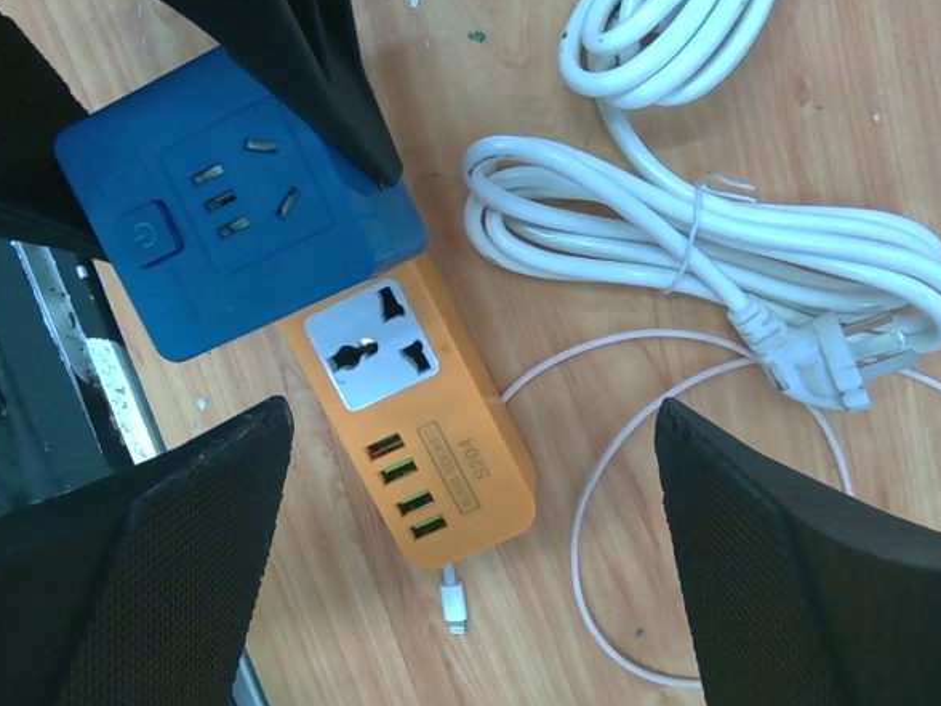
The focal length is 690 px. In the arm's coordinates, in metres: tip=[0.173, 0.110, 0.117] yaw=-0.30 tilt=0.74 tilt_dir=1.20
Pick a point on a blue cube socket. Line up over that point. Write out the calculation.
Blue cube socket: at (244, 224)
Spot straight below the gripper: (466, 352)
Error right in the picture ≈ -0.049 m
Error up in the picture ≈ 0.040 m
Picture right, in the arm's axes = (cos(yaw), sin(yaw)) = (cos(-0.30), sin(-0.30)) = (0.955, -0.296)
Picture up, in the arm's axes = (-sin(yaw), cos(yaw)) = (0.296, 0.955)
Move = error right × picture right + error up × picture up = -0.049 × (0.955, -0.296) + 0.040 × (0.296, 0.955) = (-0.035, 0.053) m
Goal = tip + move = (0.173, 0.110) + (-0.035, 0.053) = (0.138, 0.163) m
Distance to move = √((-0.035)² + 0.053²) = 0.064 m
Lined up to begin with (within 0.02 m)? 0.064 ≥ 0.02, so no
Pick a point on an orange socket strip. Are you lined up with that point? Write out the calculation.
Orange socket strip: at (380, 341)
Spot straight below the gripper: (466, 352)
Error right in the picture ≈ -0.027 m
Error up in the picture ≈ 0.003 m
Picture right, in the arm's axes = (cos(yaw), sin(yaw)) = (cos(-0.30), sin(-0.30)) = (0.955, -0.296)
Picture up, in the arm's axes = (-sin(yaw), cos(yaw)) = (0.296, 0.955)
Move = error right × picture right + error up × picture up = -0.027 × (0.955, -0.296) + 0.003 × (0.296, 0.955) = (-0.025, 0.011) m
Goal = tip + move = (0.173, 0.110) + (-0.025, 0.011) = (0.148, 0.121) m
Distance to move = √((-0.025)² + 0.011²) = 0.027 m
Lined up (within 0.02 m)? 0.027 ≥ 0.02, so no
